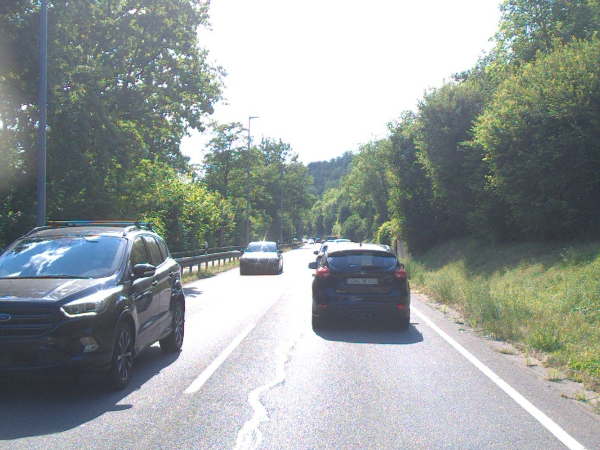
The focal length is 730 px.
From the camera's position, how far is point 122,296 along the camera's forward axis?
9.49 meters

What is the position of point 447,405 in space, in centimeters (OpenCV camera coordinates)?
(139, 163, 676)

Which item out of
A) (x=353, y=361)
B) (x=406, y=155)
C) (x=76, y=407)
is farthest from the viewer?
(x=406, y=155)

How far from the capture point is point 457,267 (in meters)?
26.8

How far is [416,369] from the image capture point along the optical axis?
28.3 feet

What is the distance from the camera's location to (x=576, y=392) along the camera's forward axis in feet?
24.1

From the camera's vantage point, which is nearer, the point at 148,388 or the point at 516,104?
the point at 148,388

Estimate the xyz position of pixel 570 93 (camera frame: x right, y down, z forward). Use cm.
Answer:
(732, -340, 1931)

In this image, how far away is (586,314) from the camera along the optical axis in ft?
38.3

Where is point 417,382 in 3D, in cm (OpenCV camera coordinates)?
(127, 162, 777)

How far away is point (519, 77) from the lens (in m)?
23.4

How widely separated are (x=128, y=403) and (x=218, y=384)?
109cm

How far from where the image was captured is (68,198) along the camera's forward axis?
28.3 meters

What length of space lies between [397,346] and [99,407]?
487 cm

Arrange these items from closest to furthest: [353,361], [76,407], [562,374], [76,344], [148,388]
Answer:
[76,407]
[148,388]
[562,374]
[353,361]
[76,344]

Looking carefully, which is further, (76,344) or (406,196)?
(406,196)

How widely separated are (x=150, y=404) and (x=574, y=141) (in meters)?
15.9

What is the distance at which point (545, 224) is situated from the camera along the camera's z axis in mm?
22394

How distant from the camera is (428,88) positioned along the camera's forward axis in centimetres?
3151

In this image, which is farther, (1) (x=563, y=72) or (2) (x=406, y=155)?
(2) (x=406, y=155)

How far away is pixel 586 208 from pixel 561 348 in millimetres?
12925

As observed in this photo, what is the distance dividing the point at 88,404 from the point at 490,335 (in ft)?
23.4

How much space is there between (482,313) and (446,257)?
60.9 feet
